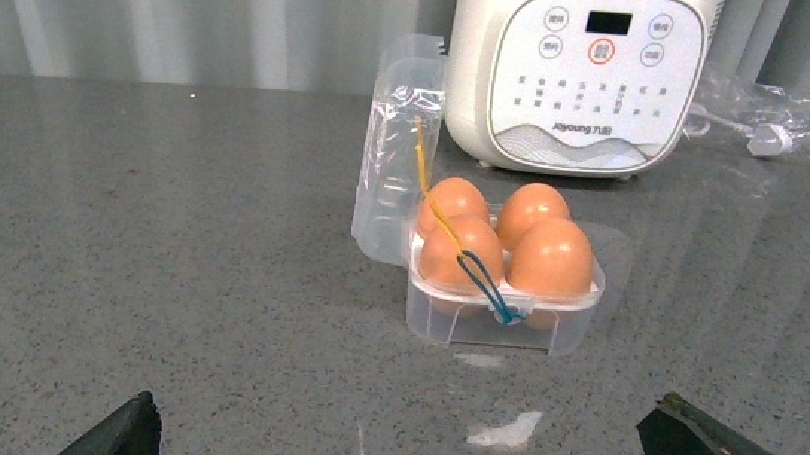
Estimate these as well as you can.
Operator: If the camera turned away from the brown egg at 535,202 by mistake, from which edge of the view would the brown egg at 535,202 leave, left or right?
Robot: right
Operator: Suppose the image is mirrored across its horizontal midline. Is the brown egg at 535,202 then left or right of centre?
Robot: right
Operator: If the white kitchen appliance at 584,24 were slid straight up to the top edge of the photo, would it still be in the left half?
Robot: no
Operator: Seen from the wrist camera, should the robot steer its gripper right or left to approach the white kitchen appliance at 584,24?
Robot: right
Operator: If paint floods the photo upward from the bottom, does the white kitchen appliance at 584,24 stay clear of it longer than the brown egg at 535,202?
Robot: yes
